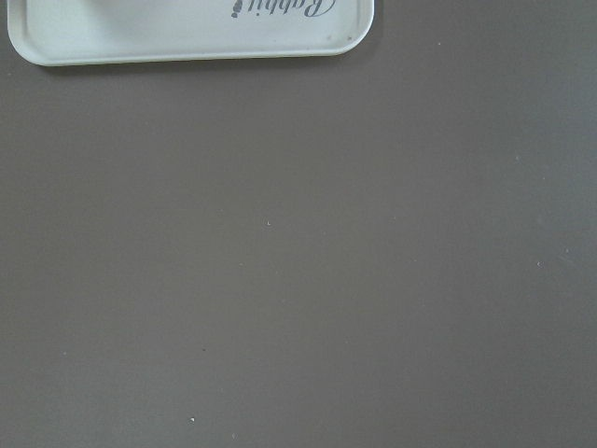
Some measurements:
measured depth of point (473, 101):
35.2cm.
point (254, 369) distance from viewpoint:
36.8cm.
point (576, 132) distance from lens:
34.7cm.
